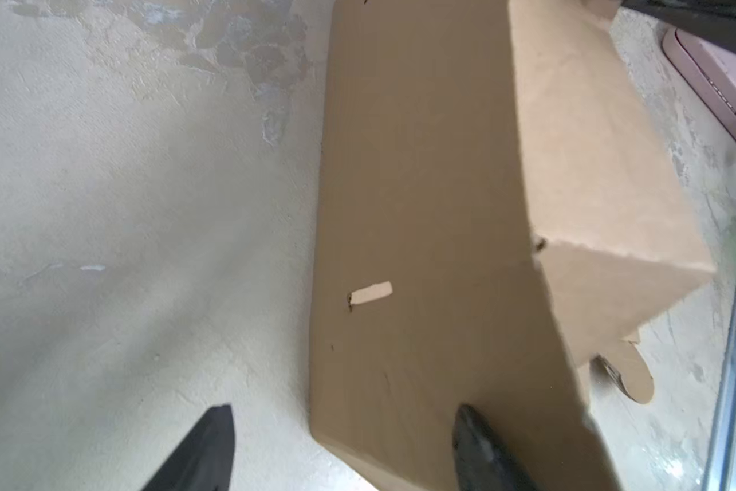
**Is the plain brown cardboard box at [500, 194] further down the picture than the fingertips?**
no

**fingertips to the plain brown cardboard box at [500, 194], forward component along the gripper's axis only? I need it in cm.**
1.8

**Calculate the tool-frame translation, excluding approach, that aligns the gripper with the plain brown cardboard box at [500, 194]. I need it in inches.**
right by 1.4, up by 2.0

